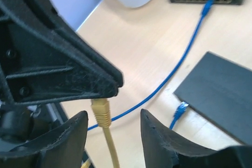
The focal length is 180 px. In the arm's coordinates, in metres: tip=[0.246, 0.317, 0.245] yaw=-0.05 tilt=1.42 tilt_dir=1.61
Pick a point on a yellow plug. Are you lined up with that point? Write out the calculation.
Yellow plug: at (101, 113)
Going straight down, the gripper lands at: (181, 155)
Gap right in the image ≈ -0.009 m
Gap up in the image ≈ 0.002 m
Image right, in the arm's axes = (cos(yaw), sin(yaw)) = (cos(-0.05), sin(-0.05)) = (0.999, -0.050)
Image up, in the arm's axes = (-sin(yaw), cos(yaw)) = (0.050, 0.999)
Move = gap right × image right + gap up × image up = -0.009 × (0.999, -0.050) + 0.002 × (0.050, 0.999) = (-0.009, 0.002) m
Goal = tip + move = (0.246, 0.317) + (-0.009, 0.002) = (0.237, 0.319) m
Length of the move = √((-0.009)² + 0.002²) = 0.009 m
Lined up (within 0.02 m)? 0.009 < 0.02, so yes
